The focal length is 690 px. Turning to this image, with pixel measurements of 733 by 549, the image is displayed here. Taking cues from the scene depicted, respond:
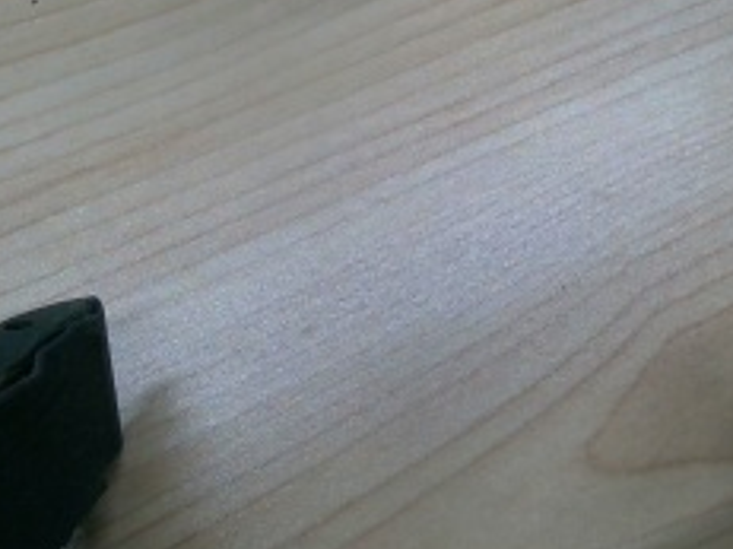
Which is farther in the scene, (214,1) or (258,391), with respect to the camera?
(214,1)

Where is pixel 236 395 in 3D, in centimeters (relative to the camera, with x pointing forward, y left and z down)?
(10.1, 1.9, 1.8)

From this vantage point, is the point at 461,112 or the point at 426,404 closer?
the point at 426,404

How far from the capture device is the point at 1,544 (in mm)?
66

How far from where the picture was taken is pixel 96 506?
94 millimetres

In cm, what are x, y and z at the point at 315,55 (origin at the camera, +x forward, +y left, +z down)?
(12.9, 0.9, -4.1)

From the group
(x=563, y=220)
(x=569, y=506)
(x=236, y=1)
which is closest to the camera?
(x=569, y=506)

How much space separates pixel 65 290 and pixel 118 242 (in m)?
0.011

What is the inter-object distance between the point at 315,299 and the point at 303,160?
26 millimetres

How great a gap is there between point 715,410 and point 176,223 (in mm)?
88

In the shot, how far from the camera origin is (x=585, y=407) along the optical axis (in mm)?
99

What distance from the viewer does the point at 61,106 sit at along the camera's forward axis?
4.92 inches

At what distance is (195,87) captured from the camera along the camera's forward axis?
0.415 ft

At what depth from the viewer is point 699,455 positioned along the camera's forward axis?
95mm

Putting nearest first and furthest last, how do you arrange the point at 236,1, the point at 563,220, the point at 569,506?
the point at 569,506, the point at 563,220, the point at 236,1

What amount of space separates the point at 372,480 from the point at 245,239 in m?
0.043

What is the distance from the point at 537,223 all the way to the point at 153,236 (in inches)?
2.46

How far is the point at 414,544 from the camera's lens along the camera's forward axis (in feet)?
0.298

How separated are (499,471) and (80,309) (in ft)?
0.192

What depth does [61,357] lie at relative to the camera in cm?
7.6

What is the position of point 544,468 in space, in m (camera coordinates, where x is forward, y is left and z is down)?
(0.095, -0.025, 0.027)

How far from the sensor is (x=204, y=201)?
0.115 m
